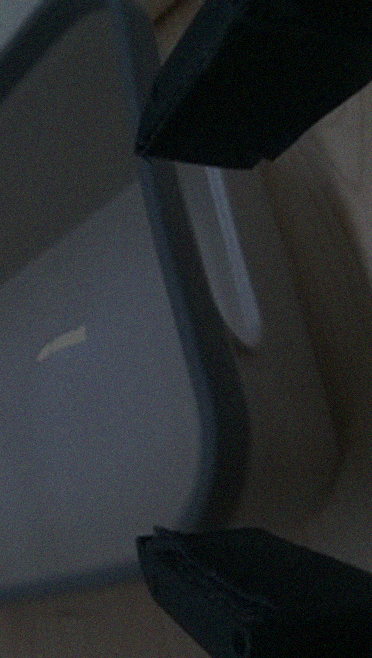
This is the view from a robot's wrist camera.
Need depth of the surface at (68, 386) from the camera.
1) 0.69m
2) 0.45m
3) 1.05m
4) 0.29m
4)
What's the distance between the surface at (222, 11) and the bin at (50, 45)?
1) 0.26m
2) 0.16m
2)
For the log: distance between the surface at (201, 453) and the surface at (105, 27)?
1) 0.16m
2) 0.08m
1)
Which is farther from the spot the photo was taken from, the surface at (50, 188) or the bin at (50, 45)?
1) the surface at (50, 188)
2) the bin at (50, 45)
1)
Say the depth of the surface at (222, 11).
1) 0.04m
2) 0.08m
2)
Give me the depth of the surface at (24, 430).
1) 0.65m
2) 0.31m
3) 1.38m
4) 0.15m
2)
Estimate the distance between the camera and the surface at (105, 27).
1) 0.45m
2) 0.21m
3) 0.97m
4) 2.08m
2)
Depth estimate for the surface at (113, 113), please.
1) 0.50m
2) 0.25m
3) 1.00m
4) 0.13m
2)
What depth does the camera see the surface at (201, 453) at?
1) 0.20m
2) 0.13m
2)
